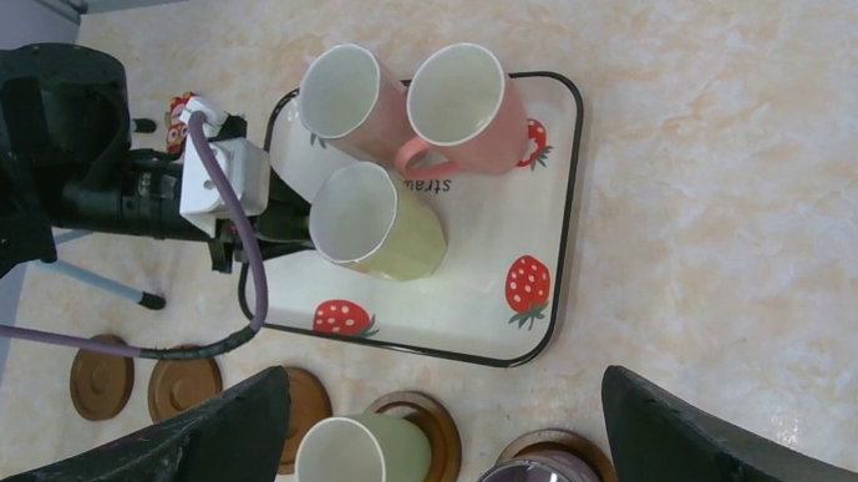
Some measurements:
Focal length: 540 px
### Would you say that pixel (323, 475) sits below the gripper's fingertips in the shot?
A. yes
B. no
A

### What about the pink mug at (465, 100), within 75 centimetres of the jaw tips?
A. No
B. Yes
B

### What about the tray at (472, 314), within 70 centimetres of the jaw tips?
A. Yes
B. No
A

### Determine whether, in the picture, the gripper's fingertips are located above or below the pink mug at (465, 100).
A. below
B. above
A

